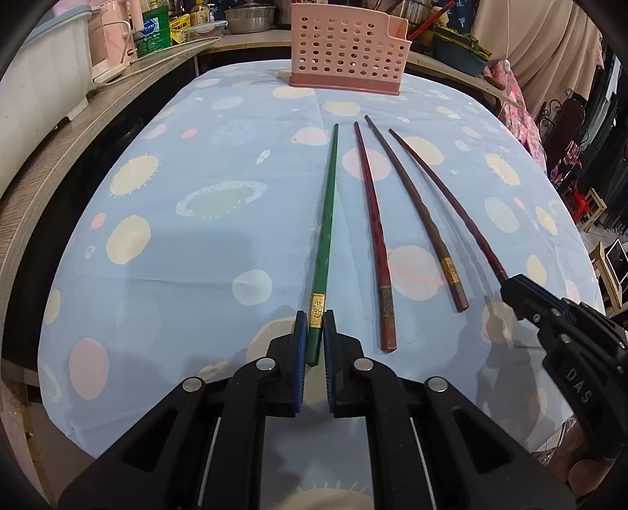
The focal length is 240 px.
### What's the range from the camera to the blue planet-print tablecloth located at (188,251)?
15.2 cm

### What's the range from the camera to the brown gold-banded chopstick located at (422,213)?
17.9 cm

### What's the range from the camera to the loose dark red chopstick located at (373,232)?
16.7 cm

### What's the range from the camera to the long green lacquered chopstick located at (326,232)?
16.3 cm

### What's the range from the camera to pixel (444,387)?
6.2 cm

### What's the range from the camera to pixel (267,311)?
13.6 cm

